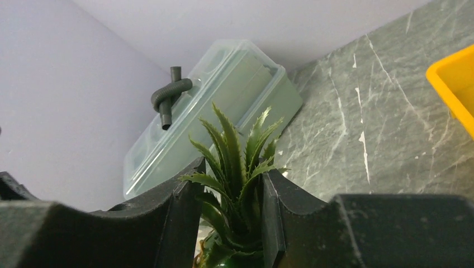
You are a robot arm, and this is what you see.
Operator: Determine if the yellow tray at x=450, y=73 sits right or left of the pineapple at x=231, y=245 in the picture.
Robot: Right.
Operator: Along the camera's depth axis, is the pineapple at x=231, y=245 farther or closer than the yellow tray at x=450, y=73?
Robot: Closer.
Operator: To get to the yellow tray at x=450, y=73, what vertical direction in the photo does the pineapple at x=231, y=245 need to move in?
Robot: Up.
